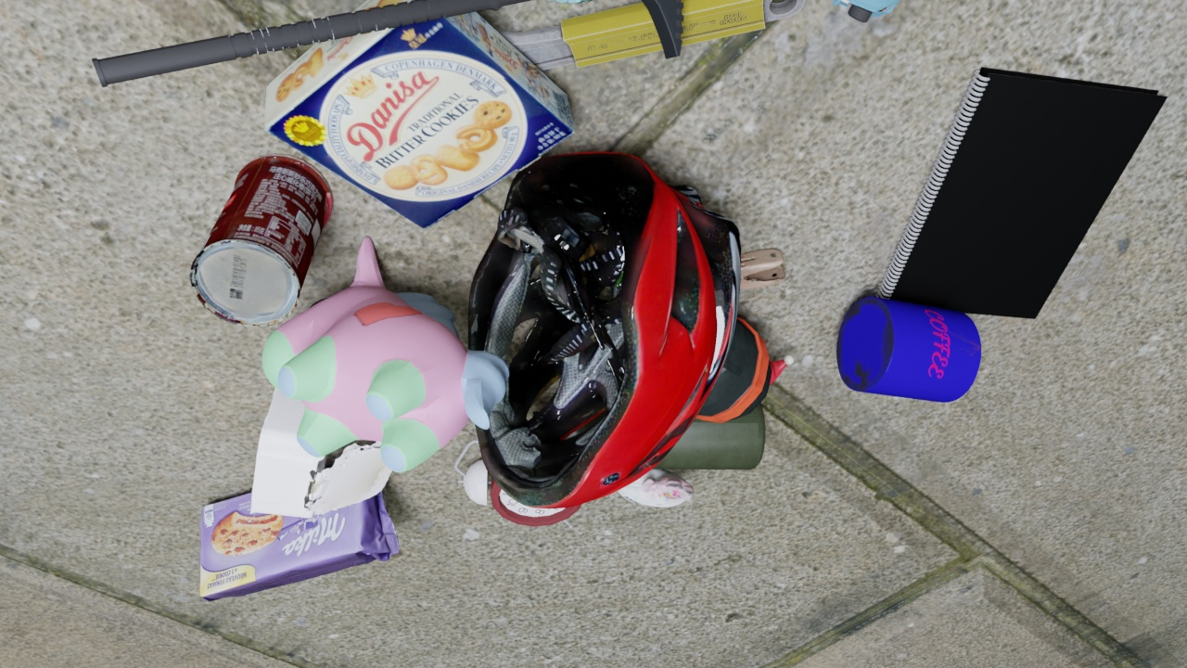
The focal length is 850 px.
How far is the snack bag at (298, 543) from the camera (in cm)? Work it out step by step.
Edges: (200, 558), (388, 513)
Real size: about 18.7 cm
Size in the image = sqrt((388 - 200)^2 + (558 - 513)^2) = 193 px
Distance from the camera = focal length * real size / size in the image = 850 * 18.7 / 193 = 82.4 cm
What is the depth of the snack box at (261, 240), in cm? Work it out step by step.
Edges: (304, 161), (226, 319)
Real size: about 12.5 cm
Size in the image = sqrt((304 - 226)^2 + (319 - 161)^2) = 176 px
Distance from the camera = focal length * real size / size in the image = 850 * 12.5 / 176 = 60.4 cm
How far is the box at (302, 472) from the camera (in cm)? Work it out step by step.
Edges: (253, 473), (391, 473)
Real size: about 12.1 cm
Size in the image = 391 - 253 = 138 px
Distance from the camera = focal length * real size / size in the image = 850 * 12.1 / 138 = 74.5 cm
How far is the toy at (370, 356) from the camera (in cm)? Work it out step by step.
Edges: (307, 309), (446, 445)
Real size: about 14.0 cm
Size in the image = sqrt((446 - 307)^2 + (445 - 309)^2) = 194 px
Distance from the camera = focal length * real size / size in the image = 850 * 14.0 / 194 = 61.3 cm
